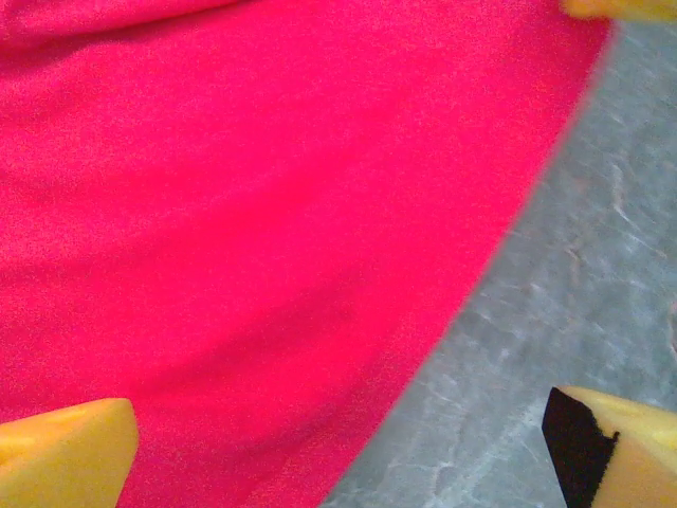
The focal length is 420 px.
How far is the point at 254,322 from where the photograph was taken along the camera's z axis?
0.196m

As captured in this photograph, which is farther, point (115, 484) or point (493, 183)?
point (493, 183)

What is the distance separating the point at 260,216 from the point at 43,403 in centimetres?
12.7

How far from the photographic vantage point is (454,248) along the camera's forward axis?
22.6 cm

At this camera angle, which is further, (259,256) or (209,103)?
(209,103)

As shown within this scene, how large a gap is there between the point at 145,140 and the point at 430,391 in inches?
7.79

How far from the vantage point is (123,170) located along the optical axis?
215mm

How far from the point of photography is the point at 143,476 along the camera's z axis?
0.573ft

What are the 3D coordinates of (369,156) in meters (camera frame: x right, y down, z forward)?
(0.021, -0.056, 0.237)

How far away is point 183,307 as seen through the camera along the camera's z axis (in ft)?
0.635

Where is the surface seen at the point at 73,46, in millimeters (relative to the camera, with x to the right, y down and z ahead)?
(-149, -120, 237)

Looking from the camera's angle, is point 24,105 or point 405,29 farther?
point 405,29

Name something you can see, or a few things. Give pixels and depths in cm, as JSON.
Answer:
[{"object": "red cloth", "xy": [264, 212], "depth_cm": 21.5}]

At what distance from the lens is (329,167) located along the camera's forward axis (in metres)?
0.230

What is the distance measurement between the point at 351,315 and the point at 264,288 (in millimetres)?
44

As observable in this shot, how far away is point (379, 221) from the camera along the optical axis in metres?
0.223

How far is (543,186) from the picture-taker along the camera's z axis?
253mm

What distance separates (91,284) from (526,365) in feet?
0.723
